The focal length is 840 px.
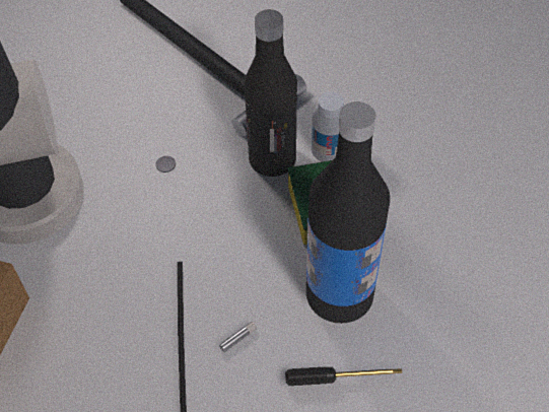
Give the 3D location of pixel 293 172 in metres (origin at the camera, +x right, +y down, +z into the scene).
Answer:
(0.023, -0.040, 0.991)

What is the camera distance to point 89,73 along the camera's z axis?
44.91 inches

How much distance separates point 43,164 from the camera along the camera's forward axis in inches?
37.45

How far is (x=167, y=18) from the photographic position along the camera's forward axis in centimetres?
116.5

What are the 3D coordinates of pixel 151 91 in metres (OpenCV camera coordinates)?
(-0.165, -0.154, 1.119)

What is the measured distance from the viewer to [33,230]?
0.963 metres

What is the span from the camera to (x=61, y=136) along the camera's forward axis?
1.077 meters

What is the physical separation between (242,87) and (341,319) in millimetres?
352

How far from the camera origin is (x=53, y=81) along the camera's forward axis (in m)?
1.133

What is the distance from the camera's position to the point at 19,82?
85.6cm

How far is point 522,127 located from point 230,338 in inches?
18.53

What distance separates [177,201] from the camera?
1015 mm
